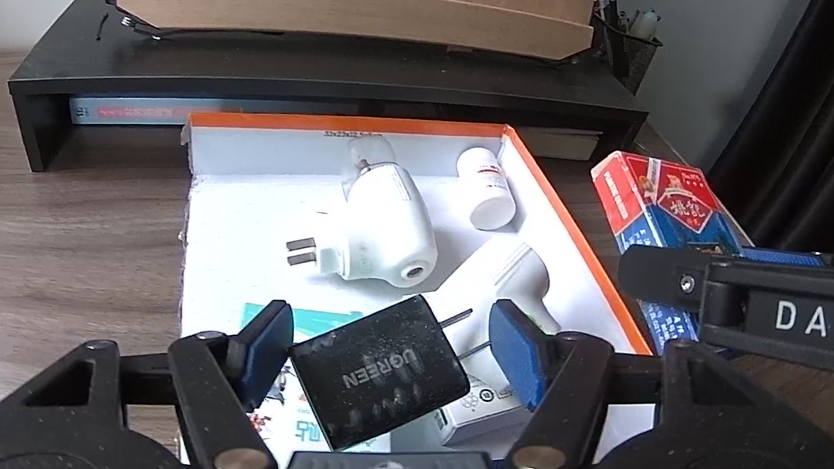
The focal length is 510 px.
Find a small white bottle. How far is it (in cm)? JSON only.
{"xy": [486, 193], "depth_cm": 32.9}
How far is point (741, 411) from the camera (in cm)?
6.2
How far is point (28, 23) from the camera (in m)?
0.41
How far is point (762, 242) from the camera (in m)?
0.66
